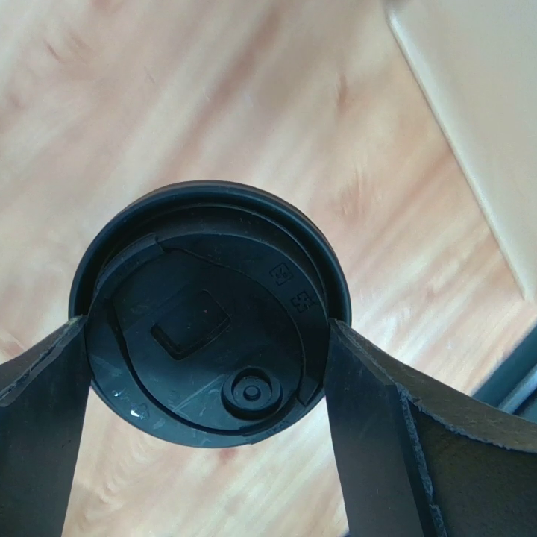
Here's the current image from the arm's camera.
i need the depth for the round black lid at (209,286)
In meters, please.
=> approximately 0.134 m
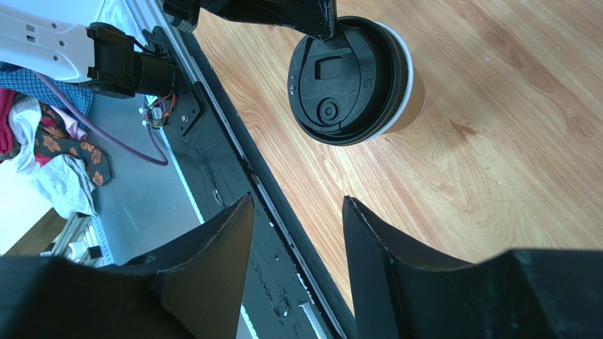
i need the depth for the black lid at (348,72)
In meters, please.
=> approximately 0.202 m
